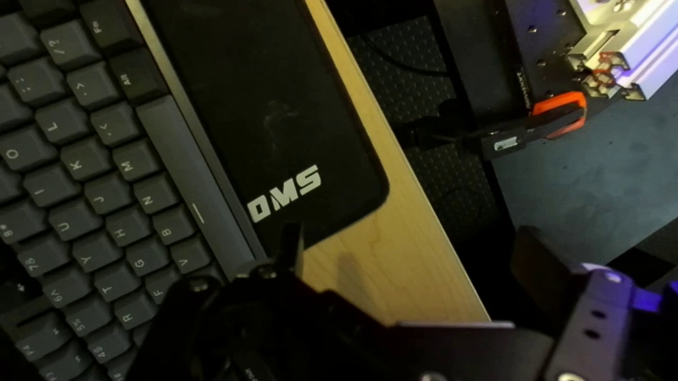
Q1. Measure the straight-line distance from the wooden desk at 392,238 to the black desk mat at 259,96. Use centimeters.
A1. ~13.0 cm.

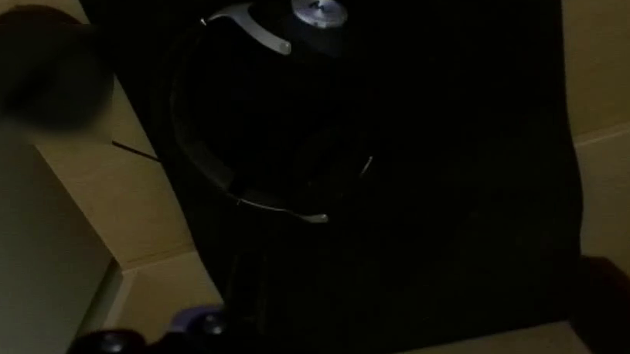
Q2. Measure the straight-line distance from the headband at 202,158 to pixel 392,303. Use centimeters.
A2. ~28.9 cm.

